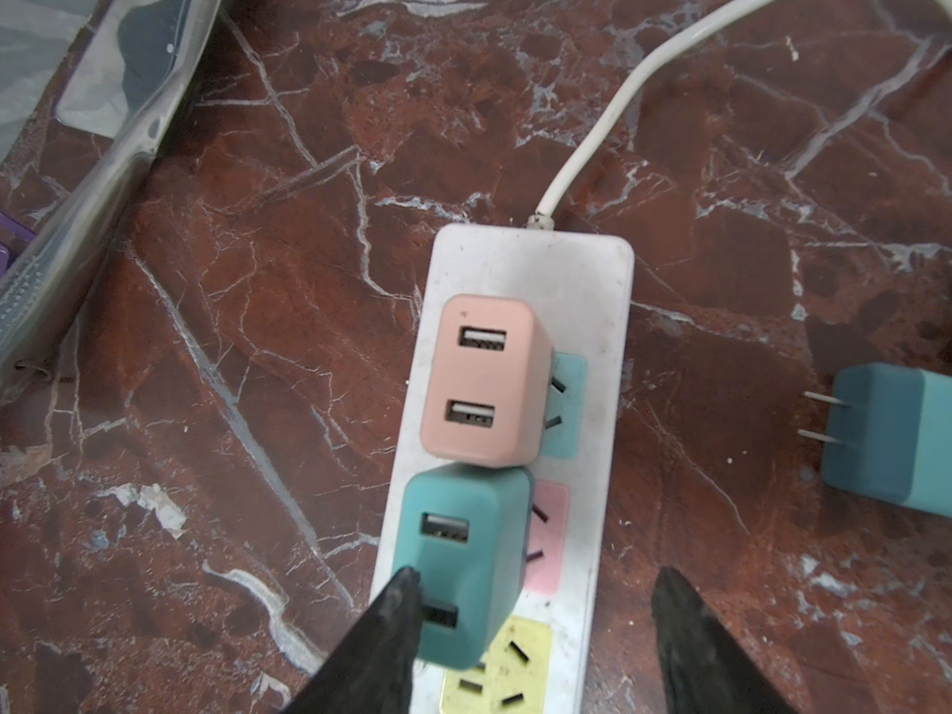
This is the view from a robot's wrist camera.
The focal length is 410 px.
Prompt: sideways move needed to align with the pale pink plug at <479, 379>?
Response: Left by 14 mm.

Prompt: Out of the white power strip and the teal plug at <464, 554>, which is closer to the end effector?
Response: The teal plug.

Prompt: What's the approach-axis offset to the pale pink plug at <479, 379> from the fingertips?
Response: 27 mm.

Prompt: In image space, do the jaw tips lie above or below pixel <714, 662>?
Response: Above.

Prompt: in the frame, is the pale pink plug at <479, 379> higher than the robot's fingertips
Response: Yes.

